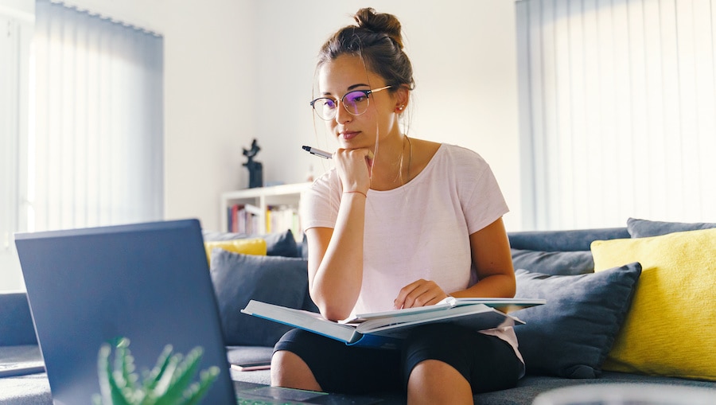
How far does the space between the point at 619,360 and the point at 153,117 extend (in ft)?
10.6

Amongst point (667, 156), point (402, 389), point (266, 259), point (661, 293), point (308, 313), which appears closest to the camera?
point (308, 313)

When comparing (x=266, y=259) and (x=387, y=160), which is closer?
(x=387, y=160)

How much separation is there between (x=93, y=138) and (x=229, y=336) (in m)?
1.93

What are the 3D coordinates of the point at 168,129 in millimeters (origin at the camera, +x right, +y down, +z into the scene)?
(-1197, -462, 4211)

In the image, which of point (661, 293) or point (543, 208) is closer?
point (661, 293)

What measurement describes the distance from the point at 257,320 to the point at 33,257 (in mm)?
1583

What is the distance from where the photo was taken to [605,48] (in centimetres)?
339

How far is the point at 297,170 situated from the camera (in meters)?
4.52

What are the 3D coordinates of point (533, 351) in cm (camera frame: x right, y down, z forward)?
(43, 37, 165)

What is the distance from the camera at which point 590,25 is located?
3.43 metres

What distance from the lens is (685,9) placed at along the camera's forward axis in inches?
125

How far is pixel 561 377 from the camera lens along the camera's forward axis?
64.4 inches

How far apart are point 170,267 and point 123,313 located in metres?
0.12

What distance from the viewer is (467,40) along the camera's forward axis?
3799 millimetres

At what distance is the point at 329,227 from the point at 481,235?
332 mm

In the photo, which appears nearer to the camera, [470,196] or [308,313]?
[308,313]

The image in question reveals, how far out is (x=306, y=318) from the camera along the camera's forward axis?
1.08 m

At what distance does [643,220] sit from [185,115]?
3.09 m

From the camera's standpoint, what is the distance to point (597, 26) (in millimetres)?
3414

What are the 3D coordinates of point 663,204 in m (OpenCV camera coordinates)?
(1.46, 0.01, 3.19)

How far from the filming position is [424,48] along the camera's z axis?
3.99 meters

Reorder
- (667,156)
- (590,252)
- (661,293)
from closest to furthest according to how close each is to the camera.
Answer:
(661,293)
(590,252)
(667,156)
